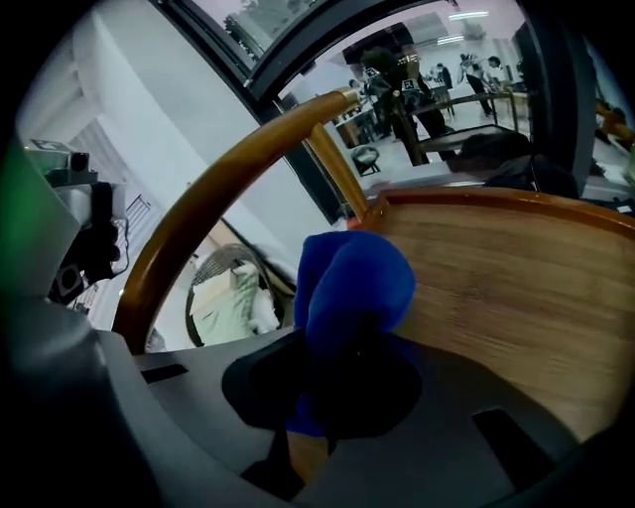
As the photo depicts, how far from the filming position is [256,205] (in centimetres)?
45.8

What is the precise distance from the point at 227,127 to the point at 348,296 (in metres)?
0.587

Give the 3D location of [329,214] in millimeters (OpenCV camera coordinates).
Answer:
(27, -181, 694)

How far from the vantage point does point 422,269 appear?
10.8 cm

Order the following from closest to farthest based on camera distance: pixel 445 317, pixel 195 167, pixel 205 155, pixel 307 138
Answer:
pixel 445 317 < pixel 307 138 < pixel 205 155 < pixel 195 167

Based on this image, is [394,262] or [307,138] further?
[307,138]

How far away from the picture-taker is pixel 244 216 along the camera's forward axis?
50.2 centimetres

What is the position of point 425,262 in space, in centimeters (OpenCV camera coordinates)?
(8.3, 0.8, 10.9)

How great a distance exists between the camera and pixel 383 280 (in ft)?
0.273

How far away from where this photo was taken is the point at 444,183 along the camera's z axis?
0.446 m

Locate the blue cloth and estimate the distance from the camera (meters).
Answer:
(350, 282), 0.084 meters

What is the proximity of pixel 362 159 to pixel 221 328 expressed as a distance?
1.340 meters

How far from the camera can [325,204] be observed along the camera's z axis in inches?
26.35

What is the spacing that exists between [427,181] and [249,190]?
68.1 cm

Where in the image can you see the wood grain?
(506,289)

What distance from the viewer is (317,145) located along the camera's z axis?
0.387 ft

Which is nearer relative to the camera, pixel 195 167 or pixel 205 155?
pixel 205 155

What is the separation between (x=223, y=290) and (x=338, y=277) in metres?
0.619

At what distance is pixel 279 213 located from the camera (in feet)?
1.722
